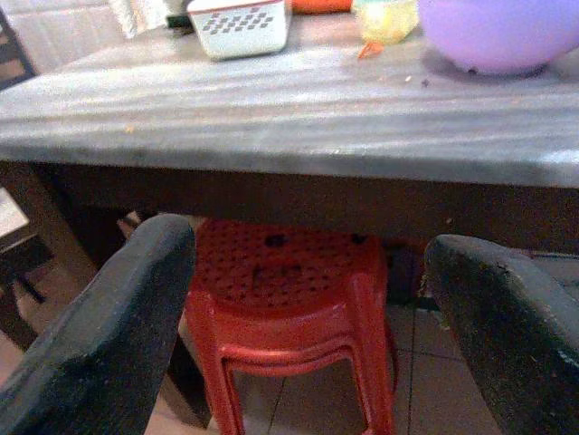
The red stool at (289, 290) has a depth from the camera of 0.460 m.
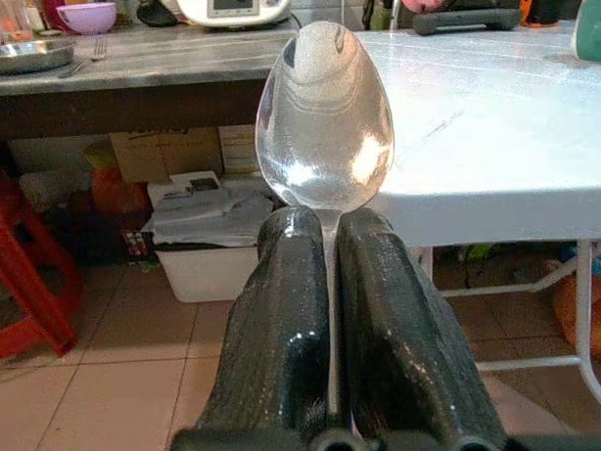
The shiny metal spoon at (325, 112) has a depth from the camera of 0.117 m.
